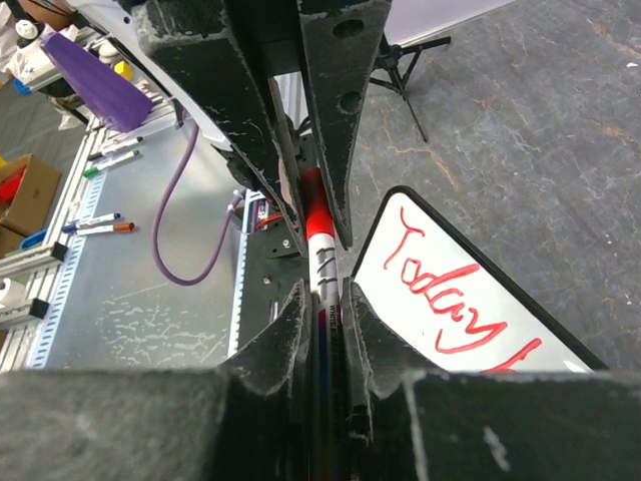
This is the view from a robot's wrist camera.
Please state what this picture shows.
The picture shows a dark gripper holding a marker with a red end, near a whiteboard bearing red handwriting.
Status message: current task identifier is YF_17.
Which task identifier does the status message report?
The reported task identifier is YF_17.
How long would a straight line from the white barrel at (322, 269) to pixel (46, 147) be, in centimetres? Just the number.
350.9
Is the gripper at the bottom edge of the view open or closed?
Closed around a marker.
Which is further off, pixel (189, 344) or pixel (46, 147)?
pixel (46, 147)
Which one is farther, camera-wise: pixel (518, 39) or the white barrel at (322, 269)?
pixel (518, 39)
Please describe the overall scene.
A marker is held upright between dark gripper fingers, with another dark gripper visible at the top of the view. To the right, a white board with a black edge bears red handwriting above a grey, marbled floor. To the left, a grey work surface holds several markers, with a purple object and a cardboard box nearby.
